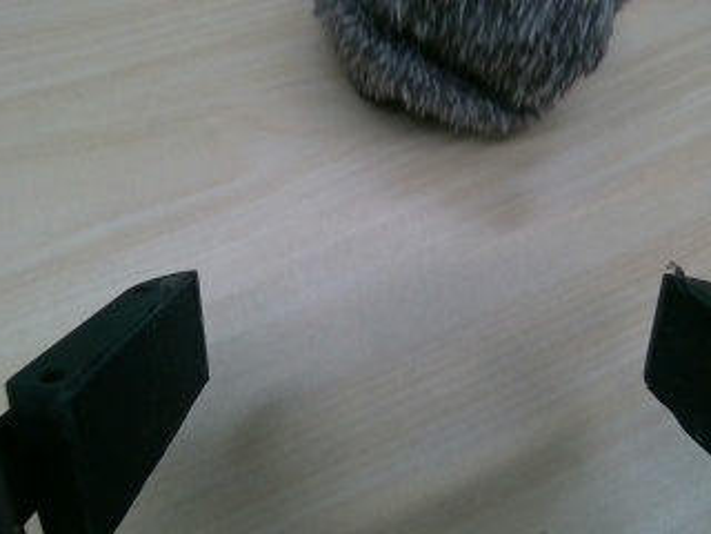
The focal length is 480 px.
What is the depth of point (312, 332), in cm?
12.0
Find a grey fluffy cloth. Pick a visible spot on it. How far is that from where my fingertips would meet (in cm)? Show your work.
Where the fingertips would meet: pixel (423, 299), depth: about 11.4 cm
Grey fluffy cloth: pixel (474, 61), depth: about 12.9 cm
Forward = object depth - fingertip depth = 12.9 - 11.4 = 1.5 cm
Right of the fingertips: about 1.5 cm
Down from the fingertips: about -6.3 cm
Total distance = sqrt(forward^2 + right^2 + down^2) = sqrt(1.5^2 + 1.5^2 + (-6.3)^2) = 6.6 cm
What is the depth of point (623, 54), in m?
0.17
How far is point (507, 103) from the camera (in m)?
0.14
